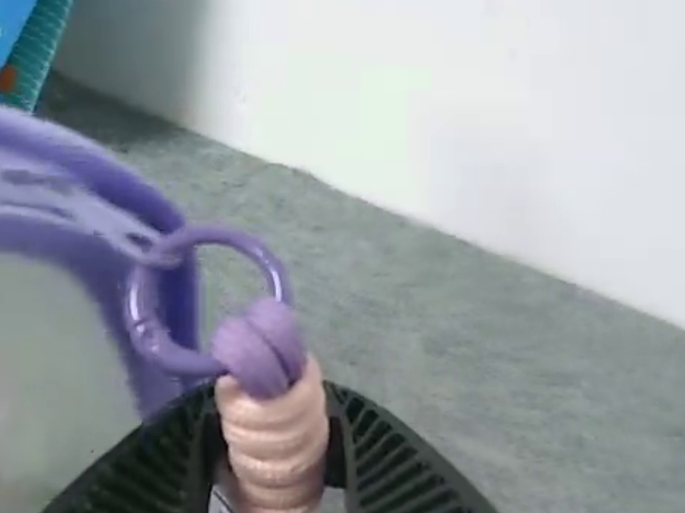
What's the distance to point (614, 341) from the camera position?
394 millimetres

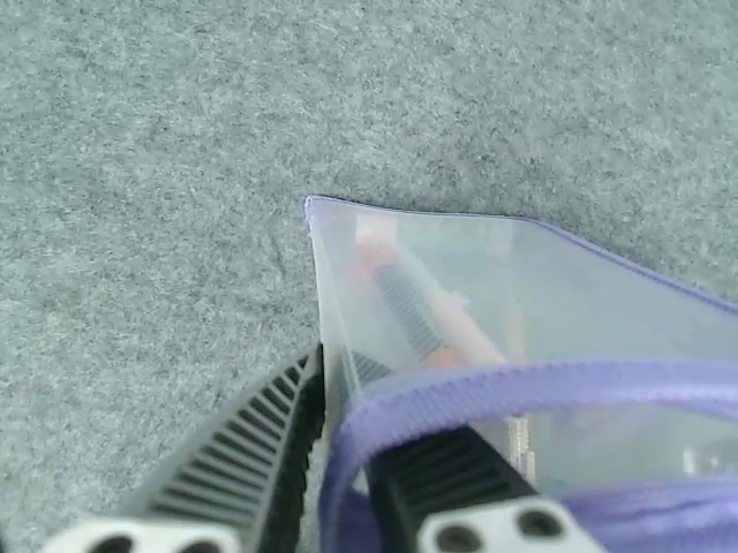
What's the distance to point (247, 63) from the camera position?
287 millimetres

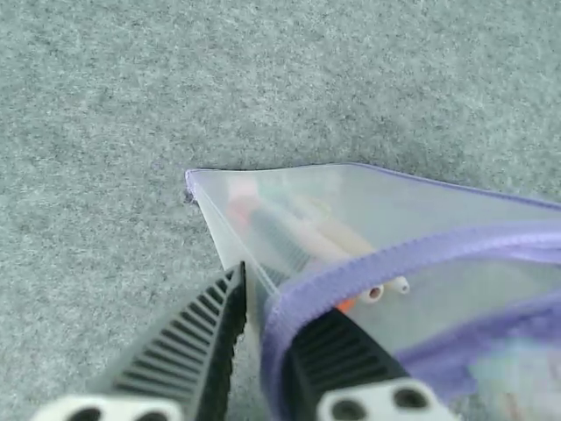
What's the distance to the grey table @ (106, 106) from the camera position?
281 millimetres

